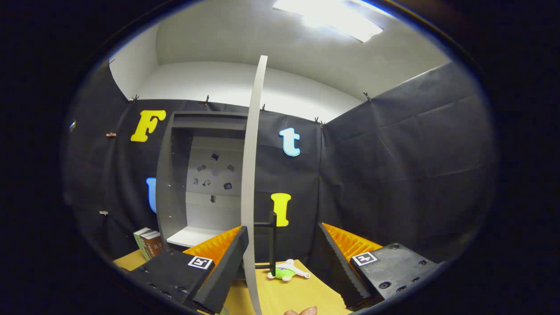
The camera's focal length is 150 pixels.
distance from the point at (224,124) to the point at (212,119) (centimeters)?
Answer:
That's roughly 3 cm.
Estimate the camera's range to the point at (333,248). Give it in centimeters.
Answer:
I'd say 8 cm.
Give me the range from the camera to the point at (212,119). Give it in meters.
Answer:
I'd say 0.28 m.
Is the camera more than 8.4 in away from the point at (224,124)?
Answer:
Yes
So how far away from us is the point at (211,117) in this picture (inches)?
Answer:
Somewhere near 11 in.
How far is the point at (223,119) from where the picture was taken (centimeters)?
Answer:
Close to 28 cm.
